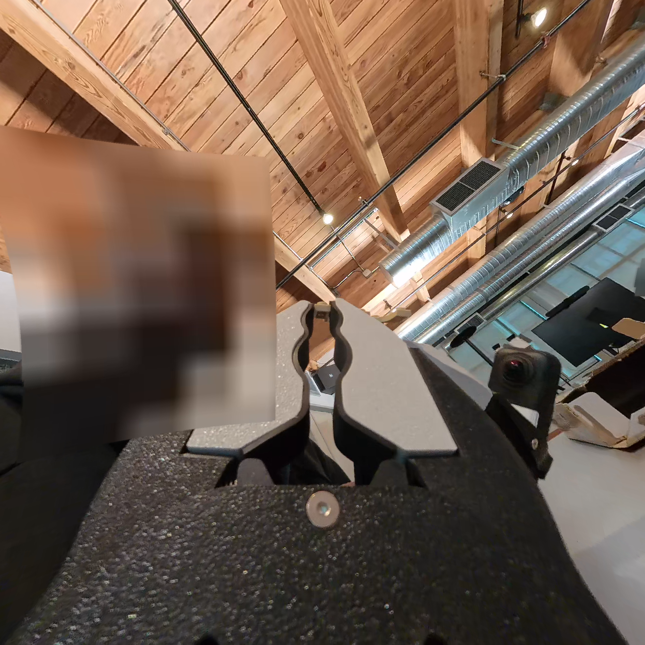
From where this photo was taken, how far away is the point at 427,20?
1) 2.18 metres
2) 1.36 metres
1
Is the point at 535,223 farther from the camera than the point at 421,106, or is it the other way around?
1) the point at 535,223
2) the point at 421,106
1
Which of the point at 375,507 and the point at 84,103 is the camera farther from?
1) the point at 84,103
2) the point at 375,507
1
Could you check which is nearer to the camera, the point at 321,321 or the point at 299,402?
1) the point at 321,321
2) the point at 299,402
2
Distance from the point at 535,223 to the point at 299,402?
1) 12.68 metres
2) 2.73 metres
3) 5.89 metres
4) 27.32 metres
3
